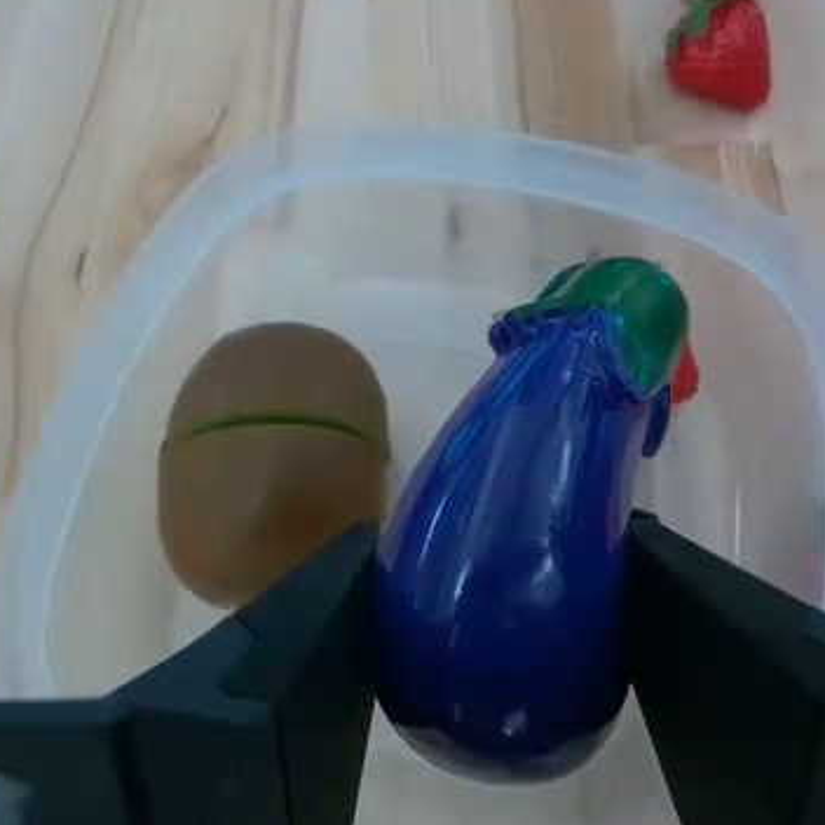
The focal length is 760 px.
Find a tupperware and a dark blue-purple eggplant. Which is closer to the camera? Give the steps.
Tupperware: pixel (373, 165), depth ≈ 19.3 cm
Dark blue-purple eggplant: pixel (512, 580), depth ≈ 8.2 cm
Comparison: 8.2 < 19.3
Closer to the camera: dark blue-purple eggplant
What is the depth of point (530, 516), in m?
0.084
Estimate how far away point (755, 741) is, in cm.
6.7
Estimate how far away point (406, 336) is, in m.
0.217
